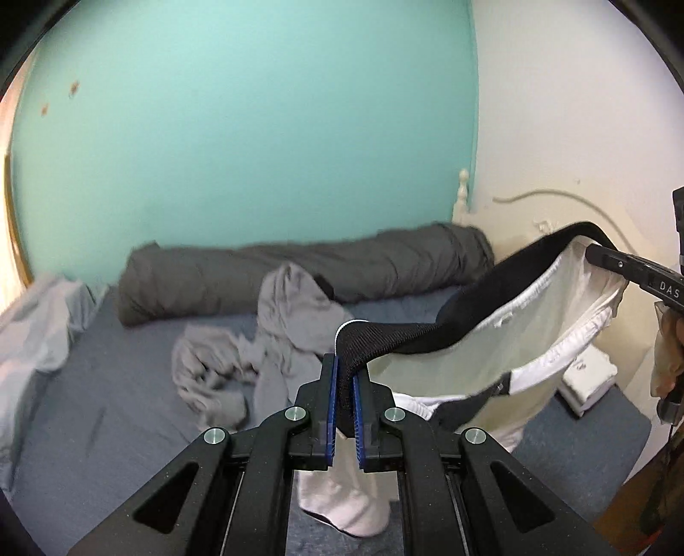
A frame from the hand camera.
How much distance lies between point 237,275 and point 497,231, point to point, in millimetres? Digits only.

1206

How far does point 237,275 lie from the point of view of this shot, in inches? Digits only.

38.1

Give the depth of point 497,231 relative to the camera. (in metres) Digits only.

1.122

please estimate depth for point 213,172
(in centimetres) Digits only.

98.6

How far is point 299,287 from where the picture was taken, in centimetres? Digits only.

95.4

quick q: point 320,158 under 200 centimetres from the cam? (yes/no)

yes

